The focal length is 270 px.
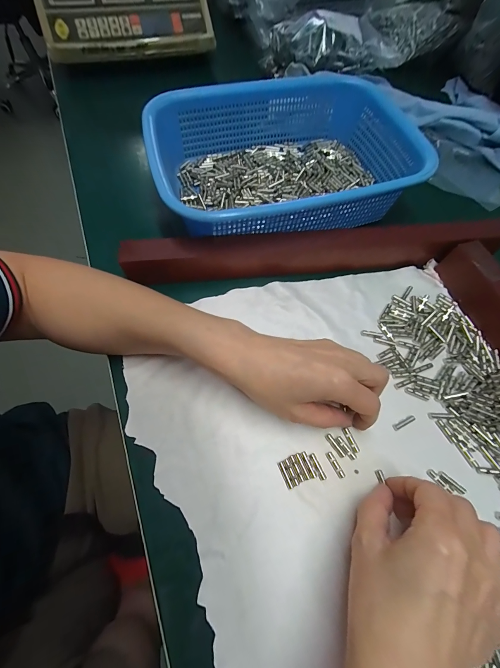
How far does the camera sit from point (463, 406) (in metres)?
0.236

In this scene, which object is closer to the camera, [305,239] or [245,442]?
[245,442]

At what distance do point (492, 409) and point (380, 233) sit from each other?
0.631 feet

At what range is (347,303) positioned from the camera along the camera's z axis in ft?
0.940

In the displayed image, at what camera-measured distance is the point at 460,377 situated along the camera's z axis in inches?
9.85

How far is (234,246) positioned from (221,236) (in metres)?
0.016

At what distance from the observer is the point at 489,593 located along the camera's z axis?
13.5 cm

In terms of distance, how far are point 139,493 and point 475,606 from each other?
0.209m

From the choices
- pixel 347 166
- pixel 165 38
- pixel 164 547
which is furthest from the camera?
pixel 165 38

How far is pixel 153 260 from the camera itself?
255 mm

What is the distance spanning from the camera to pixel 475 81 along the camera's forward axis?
45.1 centimetres

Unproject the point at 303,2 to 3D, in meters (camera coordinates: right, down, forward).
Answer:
(0.084, -0.519, 0.424)

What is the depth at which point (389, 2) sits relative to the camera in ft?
1.701

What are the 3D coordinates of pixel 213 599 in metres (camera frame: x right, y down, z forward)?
(-0.024, 0.177, 0.181)

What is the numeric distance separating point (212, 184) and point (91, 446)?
0.385 m

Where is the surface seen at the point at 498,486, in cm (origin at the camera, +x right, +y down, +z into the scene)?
(19.7, 12.0, 21.5)

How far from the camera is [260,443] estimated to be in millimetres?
224

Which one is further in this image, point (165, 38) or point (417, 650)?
point (165, 38)

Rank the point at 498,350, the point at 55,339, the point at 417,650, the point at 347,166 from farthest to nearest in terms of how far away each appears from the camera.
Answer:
the point at 347,166 → the point at 498,350 → the point at 55,339 → the point at 417,650

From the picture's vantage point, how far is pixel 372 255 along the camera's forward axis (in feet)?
0.976

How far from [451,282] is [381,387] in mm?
166

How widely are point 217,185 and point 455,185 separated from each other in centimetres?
34.3

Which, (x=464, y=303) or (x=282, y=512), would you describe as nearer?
(x=282, y=512)
